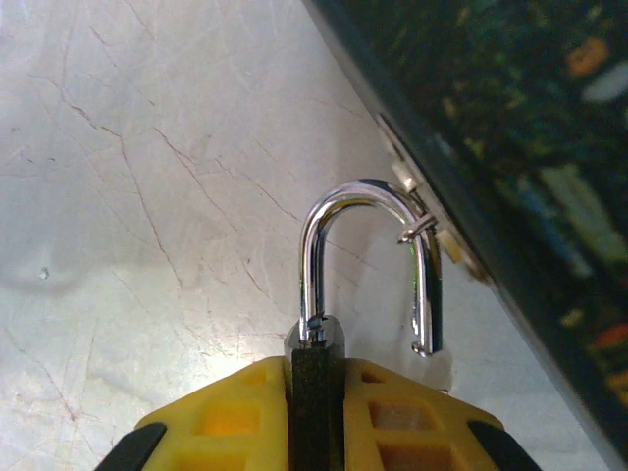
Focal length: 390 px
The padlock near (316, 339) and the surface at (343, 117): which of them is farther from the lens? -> Of the padlock near (316, 339) and the surface at (343, 117), the more remote from the camera is the surface at (343, 117).
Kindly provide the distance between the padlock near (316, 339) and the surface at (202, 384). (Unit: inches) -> The estimated distance from the surface at (202, 384) to the padlock near (316, 339) is 2.5 in.
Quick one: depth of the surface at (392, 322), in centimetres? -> The range from the camera to the surface at (392, 322) is 10.5 cm.
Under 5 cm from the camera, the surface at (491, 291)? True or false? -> false
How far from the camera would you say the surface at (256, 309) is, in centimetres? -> The surface at (256, 309) lies at roughly 11.8 cm from the camera.
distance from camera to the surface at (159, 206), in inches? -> The distance between the lens and the surface at (159, 206) is 5.2 in.
